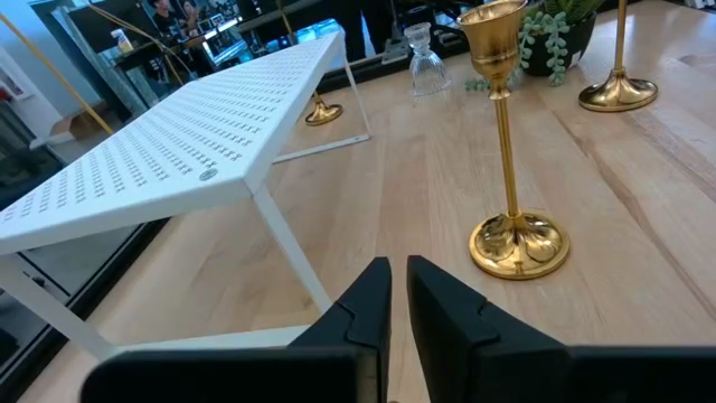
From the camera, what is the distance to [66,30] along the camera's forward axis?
3.875 meters

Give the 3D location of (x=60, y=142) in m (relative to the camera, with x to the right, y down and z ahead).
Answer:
(-3.815, -0.789, 4.554)

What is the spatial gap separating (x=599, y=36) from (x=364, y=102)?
35.4 cm

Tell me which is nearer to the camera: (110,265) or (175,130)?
(175,130)

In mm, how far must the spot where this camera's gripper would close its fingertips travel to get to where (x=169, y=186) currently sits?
137

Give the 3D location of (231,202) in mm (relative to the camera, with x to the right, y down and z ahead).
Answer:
(-63, -1, 175)

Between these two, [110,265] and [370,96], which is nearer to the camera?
[110,265]

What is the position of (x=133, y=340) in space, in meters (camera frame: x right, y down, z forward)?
(-0.196, 0.117, 0.310)

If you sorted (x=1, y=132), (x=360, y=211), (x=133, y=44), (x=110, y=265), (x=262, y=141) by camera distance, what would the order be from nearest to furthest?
(x=262, y=141)
(x=360, y=211)
(x=110, y=265)
(x=1, y=132)
(x=133, y=44)

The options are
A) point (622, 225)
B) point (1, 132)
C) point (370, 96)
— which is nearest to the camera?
point (622, 225)

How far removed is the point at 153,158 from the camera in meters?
0.238

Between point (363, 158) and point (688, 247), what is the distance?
0.311 m

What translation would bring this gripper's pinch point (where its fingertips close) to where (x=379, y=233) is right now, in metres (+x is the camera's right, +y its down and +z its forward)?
(0.006, 0.006, 0.209)

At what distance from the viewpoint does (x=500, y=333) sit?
0.061m

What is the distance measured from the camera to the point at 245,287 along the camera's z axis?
0.317 m

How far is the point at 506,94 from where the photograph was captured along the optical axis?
0.193 metres

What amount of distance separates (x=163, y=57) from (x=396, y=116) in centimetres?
429.0

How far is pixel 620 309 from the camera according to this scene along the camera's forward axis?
198 millimetres

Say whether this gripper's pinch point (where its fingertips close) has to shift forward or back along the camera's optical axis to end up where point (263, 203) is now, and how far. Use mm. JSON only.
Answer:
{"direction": "forward", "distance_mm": 75}

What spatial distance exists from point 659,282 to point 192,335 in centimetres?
32.4

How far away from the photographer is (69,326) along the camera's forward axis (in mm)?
273

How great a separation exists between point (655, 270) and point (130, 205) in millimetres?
294

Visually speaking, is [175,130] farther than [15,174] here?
No

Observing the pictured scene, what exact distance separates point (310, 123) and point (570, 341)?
0.494m

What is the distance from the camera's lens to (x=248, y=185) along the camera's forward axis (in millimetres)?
170

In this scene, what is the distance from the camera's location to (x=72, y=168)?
29.2 centimetres

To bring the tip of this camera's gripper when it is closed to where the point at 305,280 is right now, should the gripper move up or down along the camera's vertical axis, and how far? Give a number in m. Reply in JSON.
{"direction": "down", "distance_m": 0.025}
